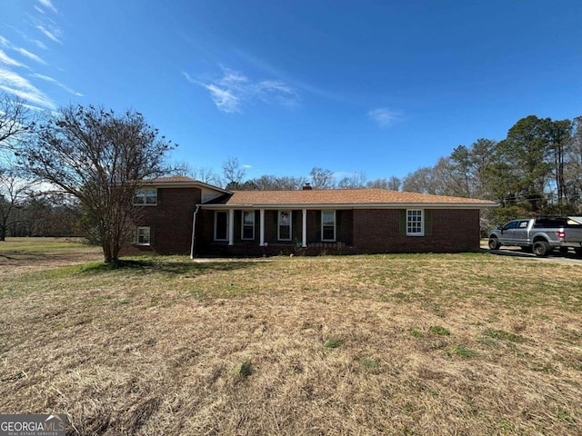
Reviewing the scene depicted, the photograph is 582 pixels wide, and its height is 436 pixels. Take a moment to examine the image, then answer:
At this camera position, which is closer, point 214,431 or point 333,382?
point 214,431

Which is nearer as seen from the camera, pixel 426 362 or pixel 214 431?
pixel 214 431

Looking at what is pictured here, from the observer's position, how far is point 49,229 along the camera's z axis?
40.1 feet

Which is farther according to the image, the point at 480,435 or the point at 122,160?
the point at 122,160

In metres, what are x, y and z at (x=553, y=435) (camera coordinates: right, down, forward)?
(1.92, 1.60, 2.06)

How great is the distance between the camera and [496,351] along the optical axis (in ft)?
11.2

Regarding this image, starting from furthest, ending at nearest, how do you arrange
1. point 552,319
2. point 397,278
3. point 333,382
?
point 397,278 → point 552,319 → point 333,382

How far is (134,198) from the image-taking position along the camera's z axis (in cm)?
1183

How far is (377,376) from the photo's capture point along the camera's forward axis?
112 inches

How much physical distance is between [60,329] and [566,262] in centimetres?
1554

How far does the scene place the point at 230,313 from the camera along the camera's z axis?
4.93m

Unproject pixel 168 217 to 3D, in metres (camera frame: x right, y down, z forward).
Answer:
(-6.81, -0.03, 15.62)

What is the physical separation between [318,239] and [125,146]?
1002 cm

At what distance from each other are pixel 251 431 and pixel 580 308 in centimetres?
636

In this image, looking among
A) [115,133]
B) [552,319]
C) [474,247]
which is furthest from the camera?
[474,247]

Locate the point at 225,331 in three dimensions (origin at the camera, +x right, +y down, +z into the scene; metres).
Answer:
(-0.96, 1.66, 4.08)

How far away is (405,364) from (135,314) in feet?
14.4

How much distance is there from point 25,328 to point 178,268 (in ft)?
21.1

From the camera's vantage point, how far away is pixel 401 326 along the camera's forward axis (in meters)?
4.26

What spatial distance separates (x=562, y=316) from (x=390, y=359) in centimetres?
367

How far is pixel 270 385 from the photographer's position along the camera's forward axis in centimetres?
271

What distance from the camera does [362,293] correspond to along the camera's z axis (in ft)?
20.7

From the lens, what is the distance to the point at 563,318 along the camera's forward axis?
15.0 ft
